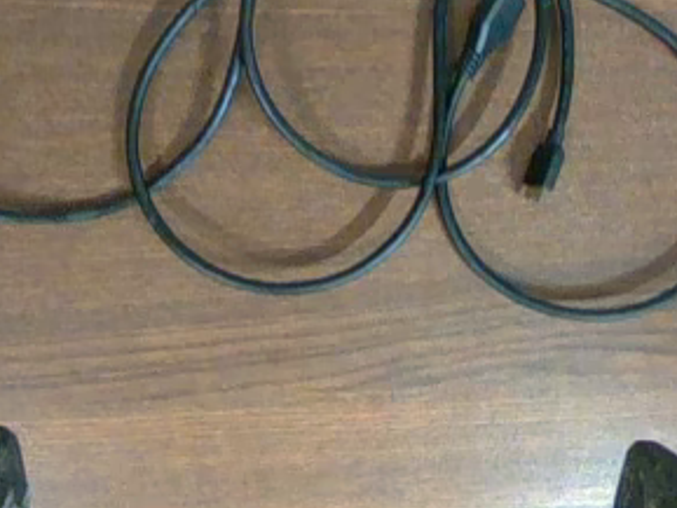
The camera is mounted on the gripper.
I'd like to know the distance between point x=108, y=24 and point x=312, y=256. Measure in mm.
I get 136 mm.
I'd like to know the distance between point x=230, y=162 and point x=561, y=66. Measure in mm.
I get 158 mm.
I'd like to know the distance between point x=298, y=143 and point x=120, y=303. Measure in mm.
I get 105 mm.
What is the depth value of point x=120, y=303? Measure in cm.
Close to 33.7 cm.
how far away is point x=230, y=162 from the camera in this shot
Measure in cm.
It's roughly 33.7 cm from the lens.
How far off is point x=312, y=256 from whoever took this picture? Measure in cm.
I'd estimate 34.3 cm.
